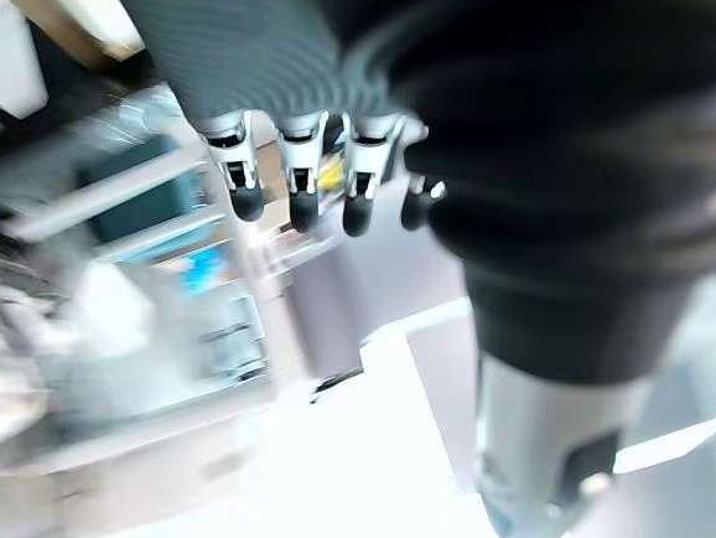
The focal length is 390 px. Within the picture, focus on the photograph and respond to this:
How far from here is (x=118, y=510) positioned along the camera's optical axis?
0.918 metres

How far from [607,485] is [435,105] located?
0.085m

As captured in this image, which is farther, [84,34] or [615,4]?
[84,34]

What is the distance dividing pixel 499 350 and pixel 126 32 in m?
0.204

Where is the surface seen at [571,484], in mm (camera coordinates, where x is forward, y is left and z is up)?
(77, -44, -45)

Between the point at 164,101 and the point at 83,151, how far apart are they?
1.89 inches

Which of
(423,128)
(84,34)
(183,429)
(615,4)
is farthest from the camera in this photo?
(183,429)

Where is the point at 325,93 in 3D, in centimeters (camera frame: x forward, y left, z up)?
(9.5, 0.8, 4.2)

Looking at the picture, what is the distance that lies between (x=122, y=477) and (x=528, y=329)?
1.182 m

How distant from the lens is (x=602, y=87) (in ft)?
0.144

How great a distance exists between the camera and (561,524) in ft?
0.283

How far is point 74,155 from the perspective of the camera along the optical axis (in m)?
0.183

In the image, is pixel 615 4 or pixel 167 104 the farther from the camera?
pixel 167 104

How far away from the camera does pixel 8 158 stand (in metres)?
0.175

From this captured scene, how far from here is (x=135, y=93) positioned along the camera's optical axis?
6.73 inches

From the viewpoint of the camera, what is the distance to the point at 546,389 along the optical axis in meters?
0.068

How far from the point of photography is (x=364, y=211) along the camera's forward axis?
8.27 inches

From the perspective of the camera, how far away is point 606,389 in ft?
0.211

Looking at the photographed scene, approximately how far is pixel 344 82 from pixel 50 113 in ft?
0.544

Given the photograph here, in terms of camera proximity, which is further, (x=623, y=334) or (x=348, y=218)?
(x=348, y=218)

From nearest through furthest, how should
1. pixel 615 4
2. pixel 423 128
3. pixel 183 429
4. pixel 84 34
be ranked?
1. pixel 615 4
2. pixel 423 128
3. pixel 84 34
4. pixel 183 429

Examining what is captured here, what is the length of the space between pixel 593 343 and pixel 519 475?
4.1 centimetres

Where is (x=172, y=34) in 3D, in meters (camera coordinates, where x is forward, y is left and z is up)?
(0.077, 0.036, 0.046)
